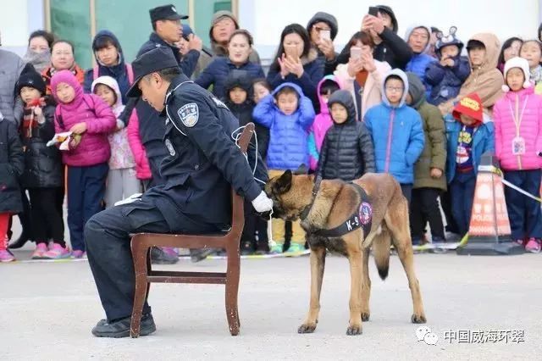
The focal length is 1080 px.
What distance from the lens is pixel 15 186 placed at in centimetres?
1052

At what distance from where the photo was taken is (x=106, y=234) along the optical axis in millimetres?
6438

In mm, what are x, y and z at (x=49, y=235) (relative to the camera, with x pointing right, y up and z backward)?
(-2275, -561, -11125)

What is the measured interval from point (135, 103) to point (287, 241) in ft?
6.86

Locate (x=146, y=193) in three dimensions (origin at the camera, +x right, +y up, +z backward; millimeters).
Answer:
(-772, -81, -6691)

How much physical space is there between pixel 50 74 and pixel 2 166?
4.41ft

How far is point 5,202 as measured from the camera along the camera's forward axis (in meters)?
10.5

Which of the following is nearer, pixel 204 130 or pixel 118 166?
pixel 204 130

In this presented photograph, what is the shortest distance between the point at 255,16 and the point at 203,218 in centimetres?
945

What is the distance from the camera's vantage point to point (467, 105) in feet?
35.4

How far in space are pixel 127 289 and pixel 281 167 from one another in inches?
171

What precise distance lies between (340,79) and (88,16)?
589 centimetres

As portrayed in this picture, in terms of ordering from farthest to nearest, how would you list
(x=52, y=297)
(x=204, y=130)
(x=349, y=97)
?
(x=349, y=97) > (x=52, y=297) > (x=204, y=130)

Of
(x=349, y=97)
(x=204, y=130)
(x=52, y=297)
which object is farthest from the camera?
(x=349, y=97)

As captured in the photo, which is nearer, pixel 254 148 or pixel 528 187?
pixel 254 148

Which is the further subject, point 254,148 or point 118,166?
point 118,166

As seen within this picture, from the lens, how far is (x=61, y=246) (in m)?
10.9

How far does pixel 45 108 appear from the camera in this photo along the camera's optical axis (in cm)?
1085

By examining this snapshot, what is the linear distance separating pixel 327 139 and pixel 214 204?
4068 mm

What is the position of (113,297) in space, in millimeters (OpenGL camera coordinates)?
(-951, -706, -6520)

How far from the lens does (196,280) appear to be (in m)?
6.50

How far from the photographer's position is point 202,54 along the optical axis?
1195cm

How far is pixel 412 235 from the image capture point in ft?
36.8
